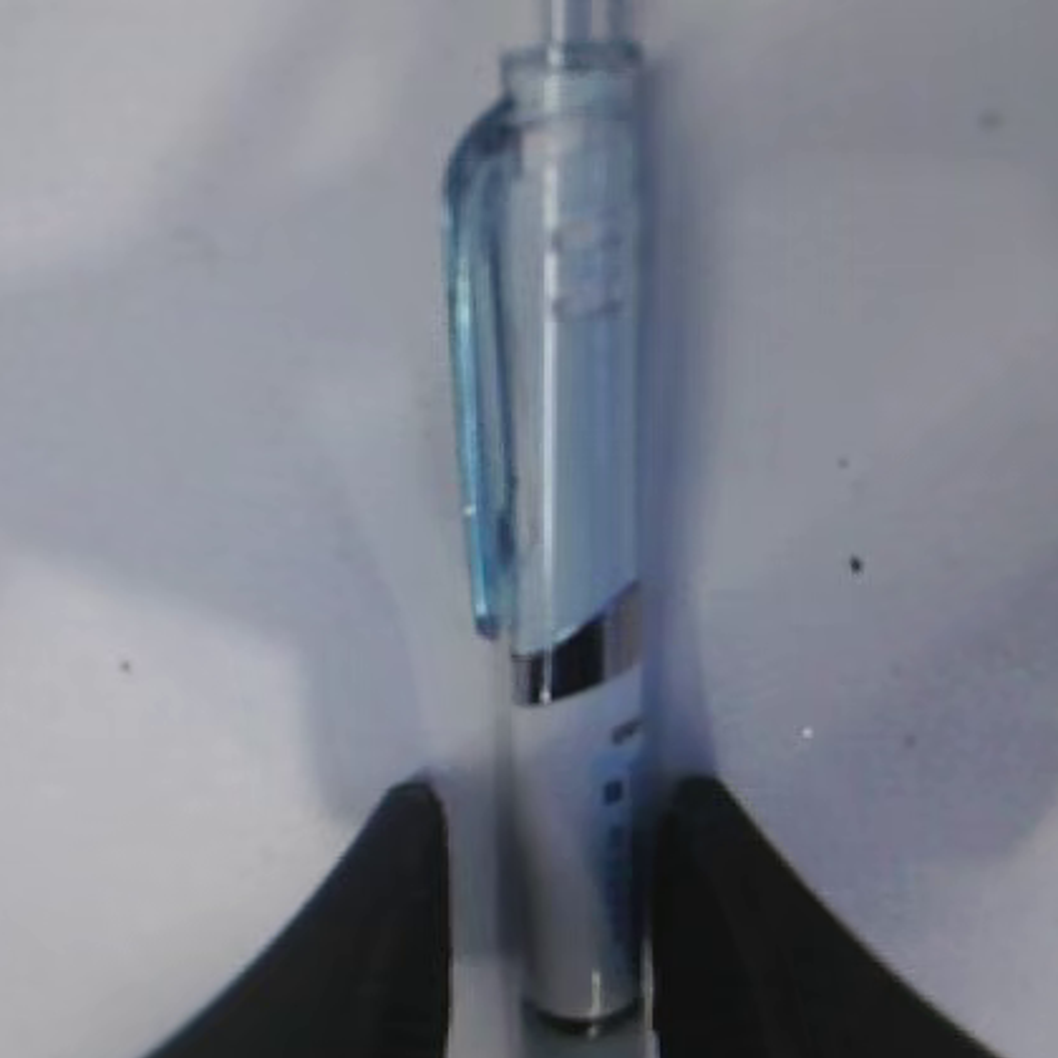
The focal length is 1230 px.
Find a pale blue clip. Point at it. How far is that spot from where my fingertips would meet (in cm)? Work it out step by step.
Where the fingertips would meet: pixel (545, 816), depth ≈ 12.1 cm
Pale blue clip: pixel (479, 379), depth ≈ 10.0 cm
Forward = object depth - fingertip depth = 10.0 - 12.1 = -2.1 cm
Right of the fingertips ≈ -0.5 cm
Down from the fingertips ≈ -4.0 cm
Total distance = sqrt(forward^2 + right^2 + down^2) = sqrt((-2.1)^2 + (-0.5)^2 + (-4.0)^2) = 4.5 cm
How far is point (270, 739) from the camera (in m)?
0.119
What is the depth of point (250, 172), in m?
0.102
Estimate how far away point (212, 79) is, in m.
0.100
